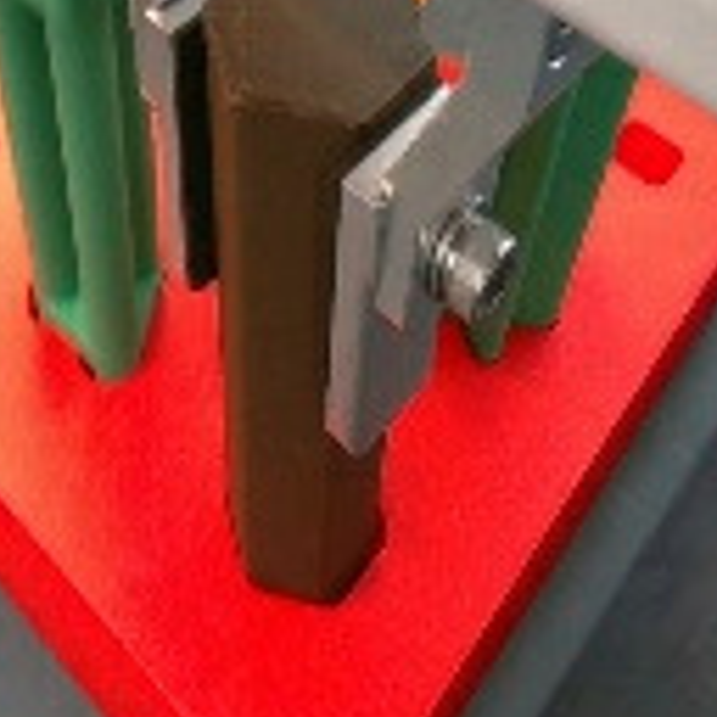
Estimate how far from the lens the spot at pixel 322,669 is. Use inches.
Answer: 7 inches.
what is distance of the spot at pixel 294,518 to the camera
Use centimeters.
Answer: 17 centimeters.
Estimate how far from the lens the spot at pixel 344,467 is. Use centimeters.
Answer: 16 centimeters.
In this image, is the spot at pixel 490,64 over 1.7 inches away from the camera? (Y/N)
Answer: Y.
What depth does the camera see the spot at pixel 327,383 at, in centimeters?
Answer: 15 centimeters.
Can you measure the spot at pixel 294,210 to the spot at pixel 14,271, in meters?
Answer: 0.11 meters.
